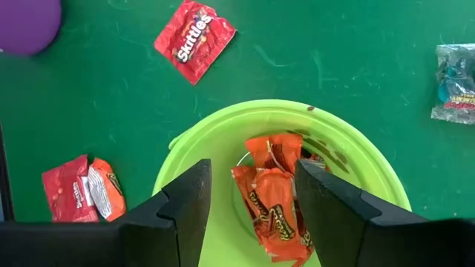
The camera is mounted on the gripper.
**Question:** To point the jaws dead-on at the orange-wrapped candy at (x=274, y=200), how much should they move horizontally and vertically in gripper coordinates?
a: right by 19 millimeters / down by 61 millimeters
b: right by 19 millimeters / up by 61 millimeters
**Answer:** a

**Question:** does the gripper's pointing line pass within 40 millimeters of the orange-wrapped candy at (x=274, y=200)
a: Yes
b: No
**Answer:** b

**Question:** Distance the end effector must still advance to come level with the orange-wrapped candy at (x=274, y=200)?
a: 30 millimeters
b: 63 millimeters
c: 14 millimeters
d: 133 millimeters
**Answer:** b

